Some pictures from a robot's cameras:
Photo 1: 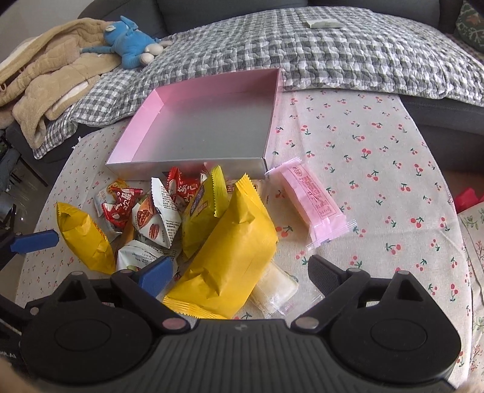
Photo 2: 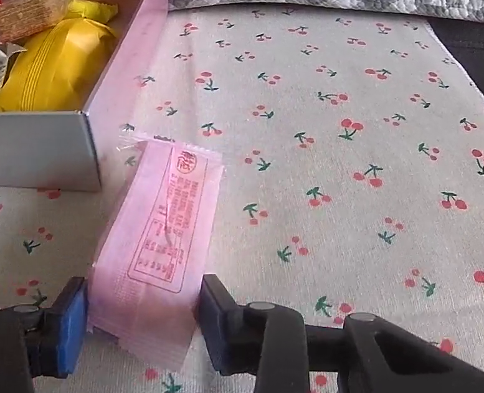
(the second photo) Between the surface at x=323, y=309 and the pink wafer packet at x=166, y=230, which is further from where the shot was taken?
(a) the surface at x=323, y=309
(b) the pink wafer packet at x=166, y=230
(a) the surface at x=323, y=309
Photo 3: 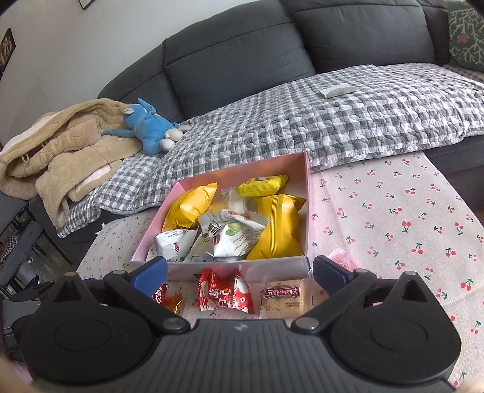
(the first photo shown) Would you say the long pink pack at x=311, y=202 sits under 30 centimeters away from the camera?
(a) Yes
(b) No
(a) Yes
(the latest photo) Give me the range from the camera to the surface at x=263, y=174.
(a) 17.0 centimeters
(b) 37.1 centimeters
(b) 37.1 centimeters
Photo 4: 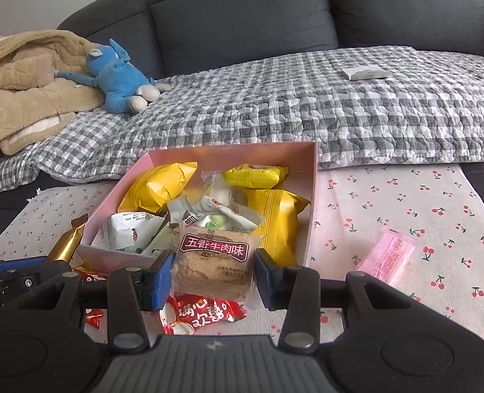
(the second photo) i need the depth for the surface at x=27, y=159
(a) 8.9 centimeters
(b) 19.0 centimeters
(b) 19.0 centimeters
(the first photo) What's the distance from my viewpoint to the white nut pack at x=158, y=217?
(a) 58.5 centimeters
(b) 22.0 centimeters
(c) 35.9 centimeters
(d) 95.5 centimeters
(b) 22.0 centimeters
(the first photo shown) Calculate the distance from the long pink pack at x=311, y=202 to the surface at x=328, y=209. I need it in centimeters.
1.7 centimeters
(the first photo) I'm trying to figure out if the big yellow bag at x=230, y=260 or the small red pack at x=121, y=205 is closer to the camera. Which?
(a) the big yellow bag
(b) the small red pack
(a) the big yellow bag
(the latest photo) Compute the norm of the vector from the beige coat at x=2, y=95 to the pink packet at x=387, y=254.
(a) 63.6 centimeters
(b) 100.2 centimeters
(b) 100.2 centimeters
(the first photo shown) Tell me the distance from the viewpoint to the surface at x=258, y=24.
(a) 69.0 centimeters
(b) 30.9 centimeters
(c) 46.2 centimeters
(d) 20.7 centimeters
(c) 46.2 centimeters
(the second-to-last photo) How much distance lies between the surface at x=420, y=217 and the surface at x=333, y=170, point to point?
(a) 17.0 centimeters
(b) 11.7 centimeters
(a) 17.0 centimeters
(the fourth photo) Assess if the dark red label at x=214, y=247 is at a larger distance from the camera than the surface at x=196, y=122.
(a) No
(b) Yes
(a) No
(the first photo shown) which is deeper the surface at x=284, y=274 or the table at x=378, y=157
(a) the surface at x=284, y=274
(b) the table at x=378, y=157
(b) the table at x=378, y=157
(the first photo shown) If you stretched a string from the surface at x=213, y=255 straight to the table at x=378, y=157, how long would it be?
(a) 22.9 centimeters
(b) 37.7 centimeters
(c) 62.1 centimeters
(a) 22.9 centimeters
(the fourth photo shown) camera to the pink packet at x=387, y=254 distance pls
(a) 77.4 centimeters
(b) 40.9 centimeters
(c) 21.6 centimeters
(c) 21.6 centimeters
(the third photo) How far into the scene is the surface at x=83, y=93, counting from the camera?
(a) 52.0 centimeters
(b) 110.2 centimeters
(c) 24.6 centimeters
(b) 110.2 centimeters
